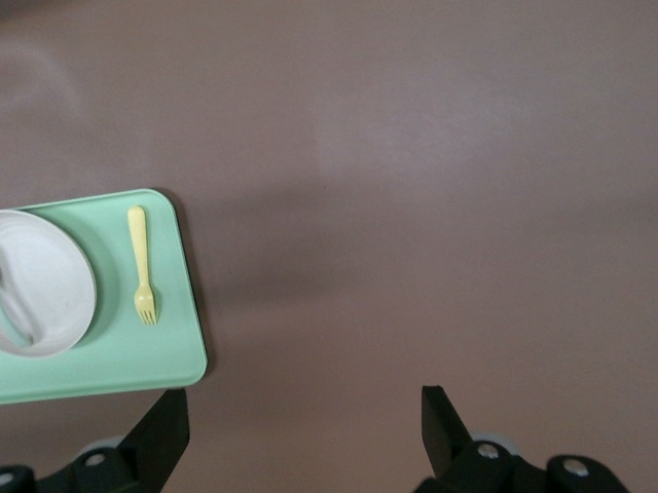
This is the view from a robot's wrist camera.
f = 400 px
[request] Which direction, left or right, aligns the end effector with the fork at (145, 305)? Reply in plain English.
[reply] The fork at (145, 305) is positioned to the gripper's left.
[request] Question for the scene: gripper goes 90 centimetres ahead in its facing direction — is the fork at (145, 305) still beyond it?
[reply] Nope
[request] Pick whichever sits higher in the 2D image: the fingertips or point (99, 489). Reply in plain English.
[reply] The fingertips are higher in the 2D image.
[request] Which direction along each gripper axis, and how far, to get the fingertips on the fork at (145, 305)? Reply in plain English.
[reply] In the end effector's own frame, reaching the fork at (145, 305) takes a move of 23.1 centimetres to the left, 5.7 centimetres down and 35.5 centimetres forward.
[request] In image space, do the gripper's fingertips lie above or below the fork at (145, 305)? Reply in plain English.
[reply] In the frame, the gripper's fingertips are below the fork at (145, 305).
